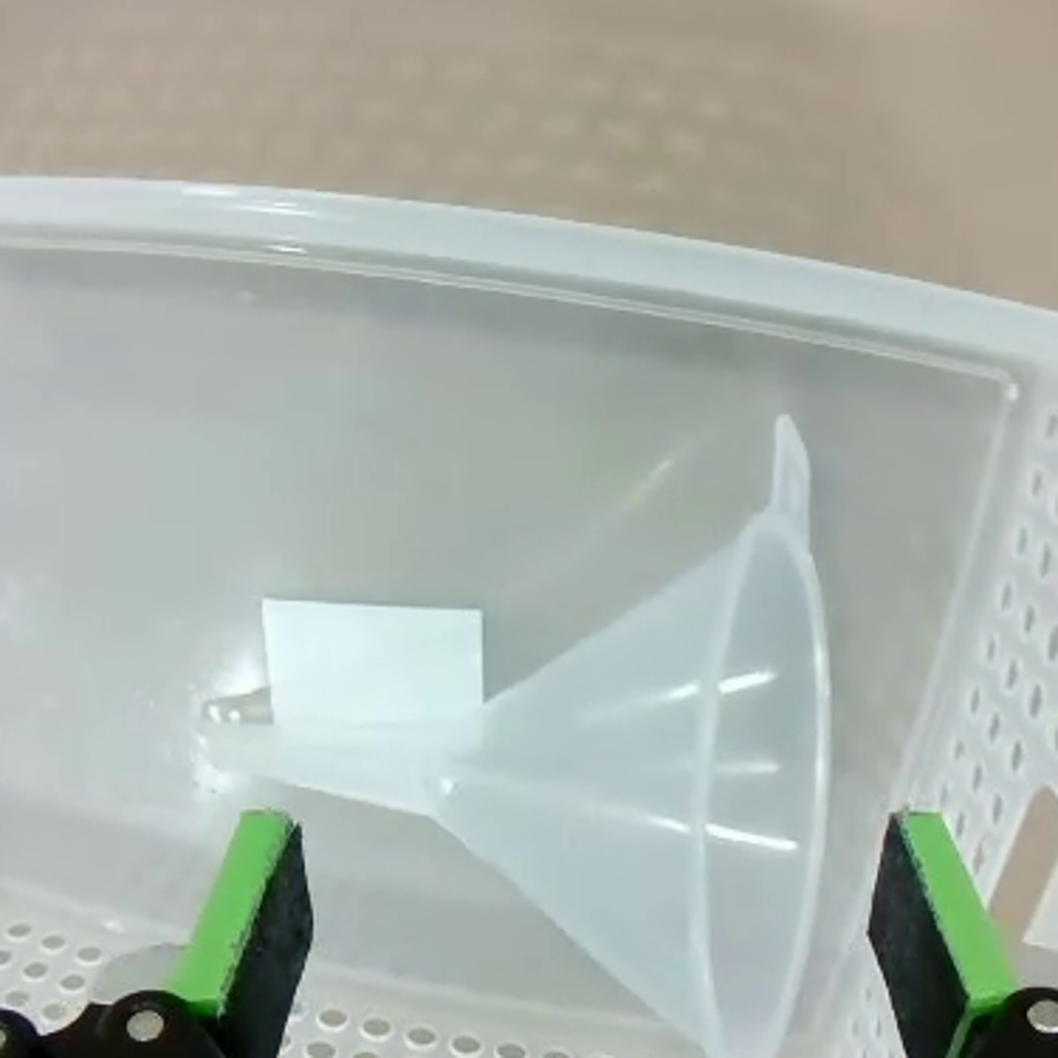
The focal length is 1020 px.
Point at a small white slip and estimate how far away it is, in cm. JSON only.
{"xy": [373, 655], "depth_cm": 22.7}
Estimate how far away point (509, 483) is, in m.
0.212
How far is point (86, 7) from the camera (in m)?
0.184
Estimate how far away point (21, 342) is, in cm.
21.0
